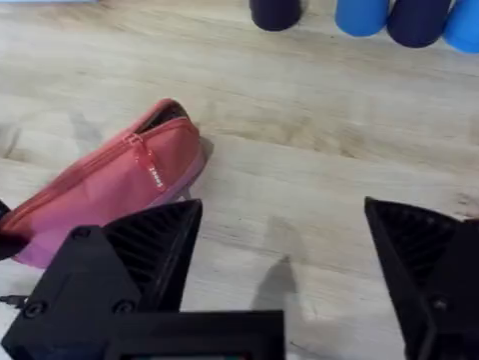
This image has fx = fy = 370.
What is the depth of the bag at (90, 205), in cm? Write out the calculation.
Physical size ≈ 22.8 cm
Edges: (15, 260), (197, 129)
Size in pixels = √((197 - 15)² + (260 - 129)²) = 224 px
Distance from the camera = focal length × physical size / size in pixels = 370 × 22.8 / 224 = 37.7 cm
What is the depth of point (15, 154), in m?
0.48
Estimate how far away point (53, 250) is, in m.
0.37
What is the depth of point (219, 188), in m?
0.44
